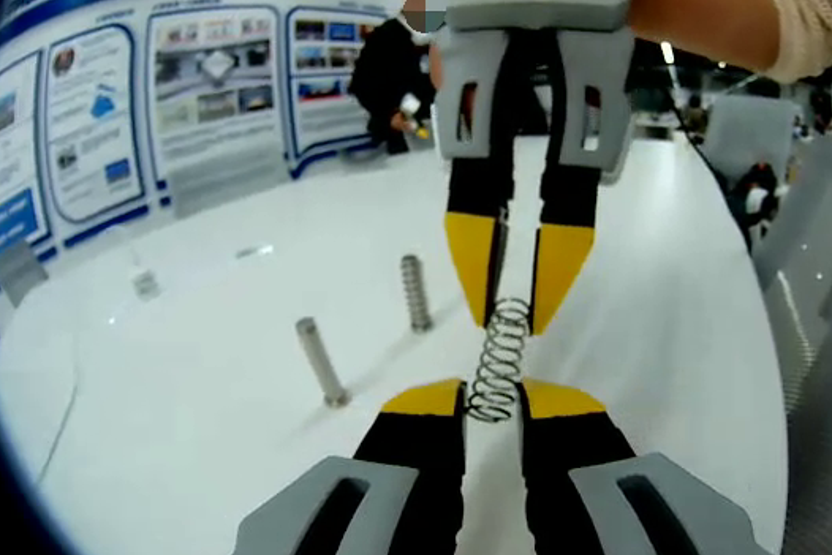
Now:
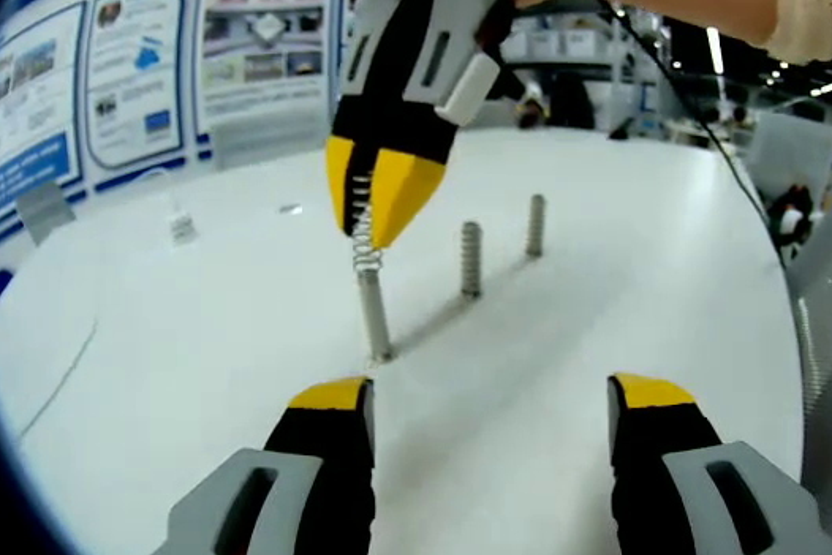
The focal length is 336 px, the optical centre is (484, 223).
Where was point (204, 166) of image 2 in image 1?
[166, 213]
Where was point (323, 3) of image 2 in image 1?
[269, 36]
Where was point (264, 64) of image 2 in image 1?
[217, 102]
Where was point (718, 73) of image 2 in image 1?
[669, 63]
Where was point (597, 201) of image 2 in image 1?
hidden
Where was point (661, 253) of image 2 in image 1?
[621, 257]
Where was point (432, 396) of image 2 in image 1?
hidden
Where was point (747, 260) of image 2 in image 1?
[713, 250]
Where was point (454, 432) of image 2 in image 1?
hidden
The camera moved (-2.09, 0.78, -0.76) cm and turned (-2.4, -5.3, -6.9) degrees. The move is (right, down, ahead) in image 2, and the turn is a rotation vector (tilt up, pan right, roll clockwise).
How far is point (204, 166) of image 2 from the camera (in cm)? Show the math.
Match in image 1: (166, 213)
Lens distortion: too large to triangulate
Estimated depth ~ 142.4 cm
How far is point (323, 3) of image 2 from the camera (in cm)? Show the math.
Match in image 1: (269, 36)
Lens distortion: too large to triangulate
Estimated depth ~ 166.5 cm
